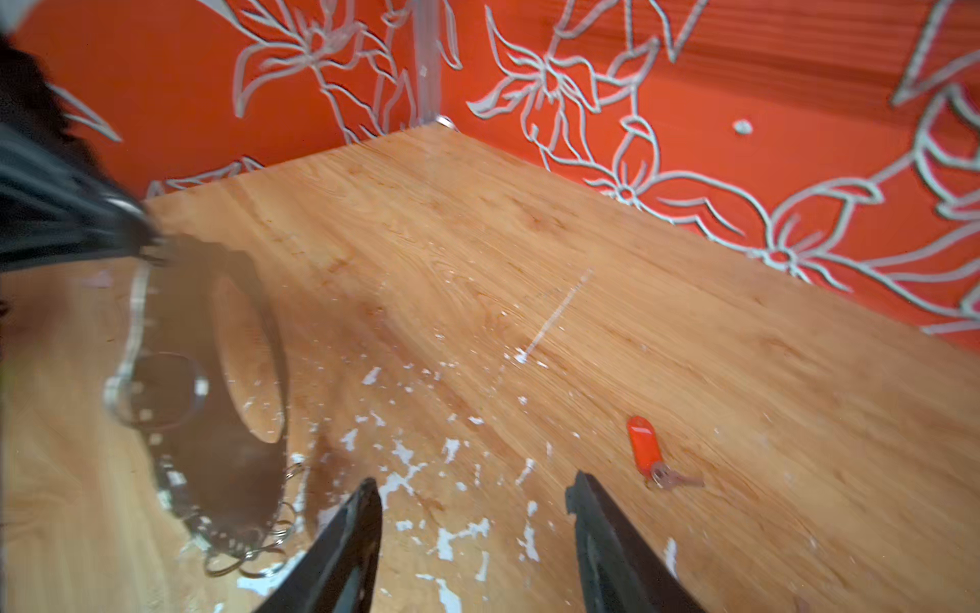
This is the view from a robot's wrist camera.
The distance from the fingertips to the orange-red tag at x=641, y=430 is 24 centimeters.
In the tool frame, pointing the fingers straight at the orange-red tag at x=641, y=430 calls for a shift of 13 centimeters to the right and 13 centimeters down.
